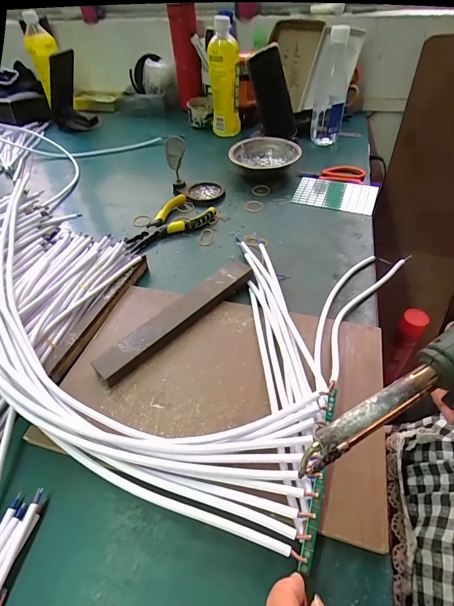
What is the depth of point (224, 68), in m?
0.634
